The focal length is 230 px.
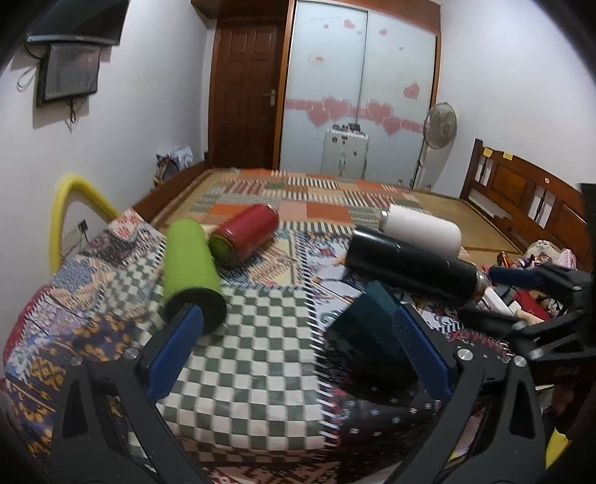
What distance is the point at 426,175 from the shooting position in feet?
6.633

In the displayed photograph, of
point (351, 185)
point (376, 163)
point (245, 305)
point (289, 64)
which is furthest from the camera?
point (376, 163)

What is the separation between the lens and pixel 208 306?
0.642 feet

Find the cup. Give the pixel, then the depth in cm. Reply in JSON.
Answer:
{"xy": [369, 335], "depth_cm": 16.0}

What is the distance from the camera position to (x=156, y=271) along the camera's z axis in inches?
11.39

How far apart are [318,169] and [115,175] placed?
1.811 m

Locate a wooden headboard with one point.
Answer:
(522,197)

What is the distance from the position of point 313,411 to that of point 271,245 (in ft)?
0.865

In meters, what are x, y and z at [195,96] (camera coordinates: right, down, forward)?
(-1.199, -1.668, 2.076)

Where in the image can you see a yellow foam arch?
[71, 209]

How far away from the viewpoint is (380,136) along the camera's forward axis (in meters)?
2.010

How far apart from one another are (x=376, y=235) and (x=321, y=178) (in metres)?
1.147

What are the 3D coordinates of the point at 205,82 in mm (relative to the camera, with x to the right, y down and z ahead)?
(-1138, -1933, 2159)

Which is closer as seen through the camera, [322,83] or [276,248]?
[276,248]

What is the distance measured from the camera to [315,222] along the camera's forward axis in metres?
0.848

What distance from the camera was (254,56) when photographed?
2.027 meters

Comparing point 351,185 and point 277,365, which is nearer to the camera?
point 277,365

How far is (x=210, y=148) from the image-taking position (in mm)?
2628

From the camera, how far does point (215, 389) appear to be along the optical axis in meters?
0.159

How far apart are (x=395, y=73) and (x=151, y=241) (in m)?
2.389
